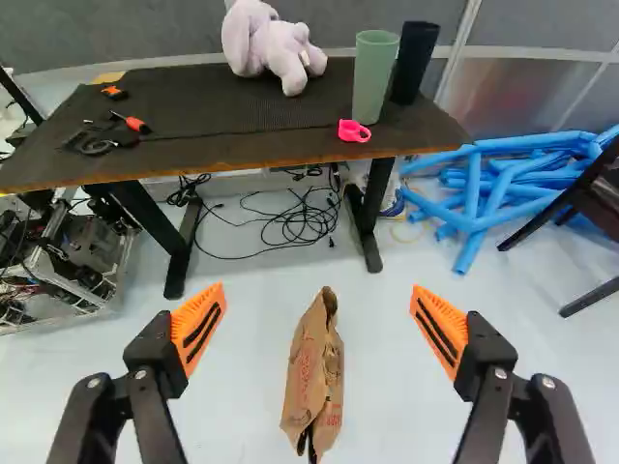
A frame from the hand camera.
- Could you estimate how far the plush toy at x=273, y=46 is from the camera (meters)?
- 0.638 m
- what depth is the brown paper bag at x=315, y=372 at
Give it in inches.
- 22.4 in
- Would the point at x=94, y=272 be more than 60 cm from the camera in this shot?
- Yes
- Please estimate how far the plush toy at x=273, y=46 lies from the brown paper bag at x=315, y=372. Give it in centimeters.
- 88.2 cm
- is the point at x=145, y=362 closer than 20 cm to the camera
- Yes
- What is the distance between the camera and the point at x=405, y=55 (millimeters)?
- 578 mm
